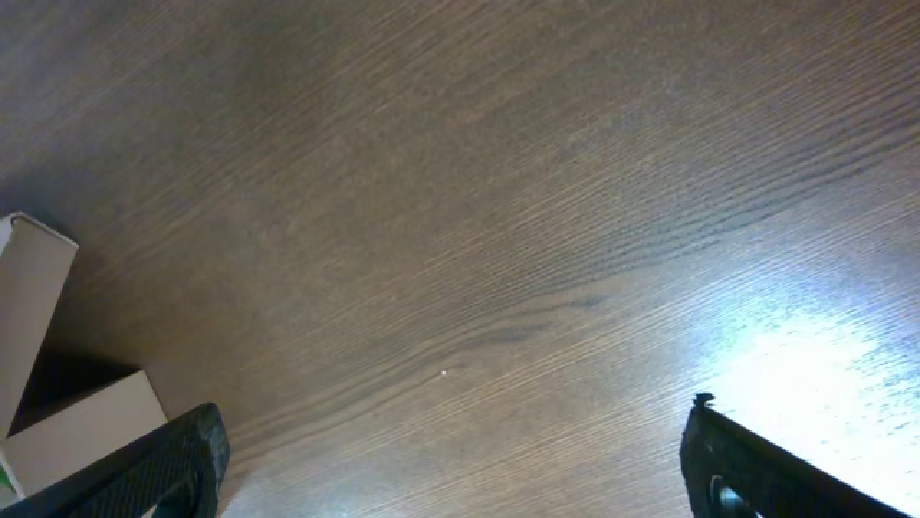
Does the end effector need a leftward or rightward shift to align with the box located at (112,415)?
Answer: left
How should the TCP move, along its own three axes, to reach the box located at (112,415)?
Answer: 24.1 cm left / 16.4 cm down / 17.5 cm forward
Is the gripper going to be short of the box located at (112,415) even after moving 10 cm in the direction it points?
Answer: yes
